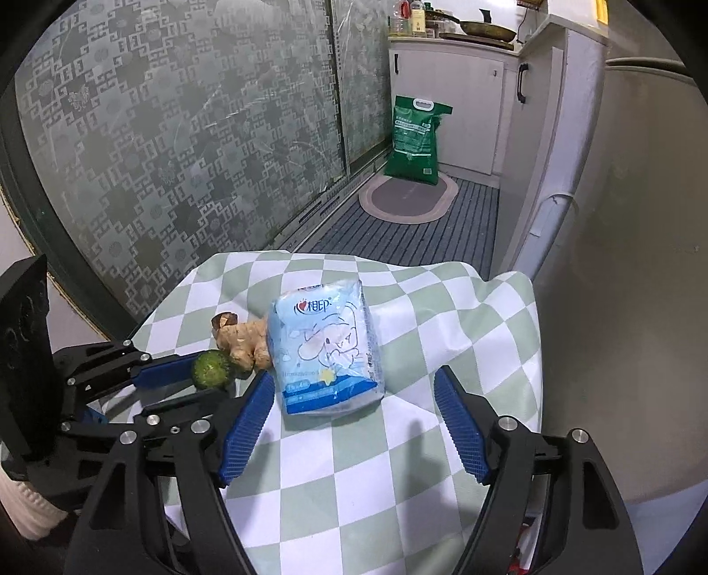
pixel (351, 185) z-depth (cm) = 107.9
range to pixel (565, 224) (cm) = 32.8
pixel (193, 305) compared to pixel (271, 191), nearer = pixel (193, 305)
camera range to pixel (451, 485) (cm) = 10.3
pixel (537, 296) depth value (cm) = 43.1
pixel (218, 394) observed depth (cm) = 13.1
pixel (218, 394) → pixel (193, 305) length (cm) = 9.9
